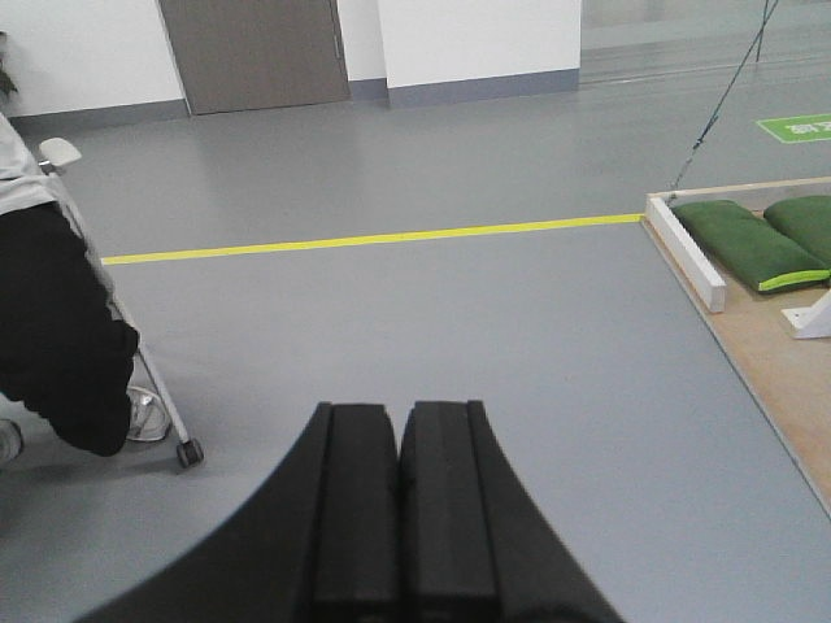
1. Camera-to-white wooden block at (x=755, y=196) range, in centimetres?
approx. 191.6 cm
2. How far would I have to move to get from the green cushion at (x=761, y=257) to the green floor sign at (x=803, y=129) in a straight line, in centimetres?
approx. 123.8 cm
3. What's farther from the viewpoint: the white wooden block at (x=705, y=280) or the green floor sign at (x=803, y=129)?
the green floor sign
